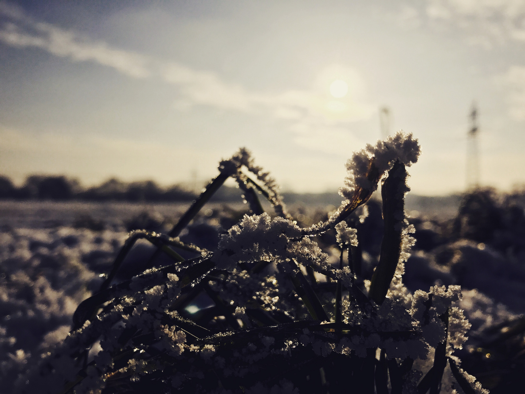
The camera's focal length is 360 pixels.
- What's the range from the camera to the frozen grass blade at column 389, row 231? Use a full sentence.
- The z-distance from the camera to the frozen grass blade at column 389, row 231 is 13.9 centimetres.
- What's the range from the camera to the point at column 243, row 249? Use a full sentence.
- The z-distance from the camera to the point at column 243, row 249 is 14.0 centimetres.
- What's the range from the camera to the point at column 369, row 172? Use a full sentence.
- The z-distance from the camera to the point at column 369, row 172 is 14.7 centimetres.
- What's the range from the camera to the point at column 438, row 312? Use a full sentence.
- The z-distance from the camera to the point at column 438, row 312 is 14.2 centimetres.
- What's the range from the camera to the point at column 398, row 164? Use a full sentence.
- The z-distance from the camera to the point at column 398, row 164 is 13.9 centimetres.
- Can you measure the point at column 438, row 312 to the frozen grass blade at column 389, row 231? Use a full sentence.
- The real-world distance between the point at column 438, row 312 and the frozen grass blade at column 389, row 231 is approximately 3.8 centimetres.
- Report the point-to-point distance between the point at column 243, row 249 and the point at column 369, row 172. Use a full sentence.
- As the crow flies, the point at column 243, row 249 to the point at column 369, row 172 is 6.0 centimetres.
